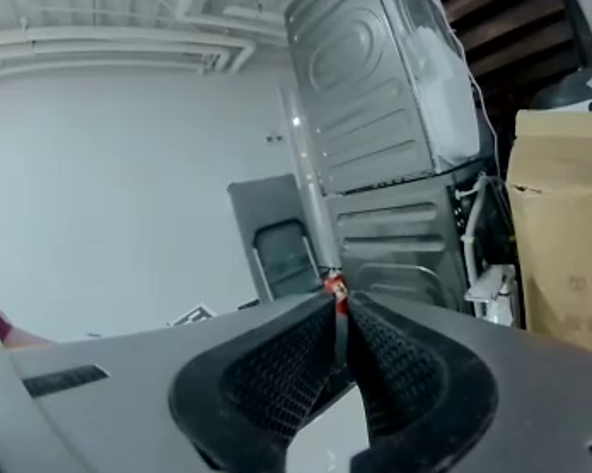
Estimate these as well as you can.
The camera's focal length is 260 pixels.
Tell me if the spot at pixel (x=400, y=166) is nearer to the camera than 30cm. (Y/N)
N
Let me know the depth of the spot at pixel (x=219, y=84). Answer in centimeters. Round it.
Somewhere near 219cm.
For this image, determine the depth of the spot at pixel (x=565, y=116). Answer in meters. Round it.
0.39m, roughly.
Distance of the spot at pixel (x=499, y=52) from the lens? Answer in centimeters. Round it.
The spot at pixel (x=499, y=52) sits about 116cm away.
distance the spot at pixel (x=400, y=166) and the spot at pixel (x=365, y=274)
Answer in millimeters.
Close to 419mm.
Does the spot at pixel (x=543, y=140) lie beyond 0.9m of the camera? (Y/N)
N
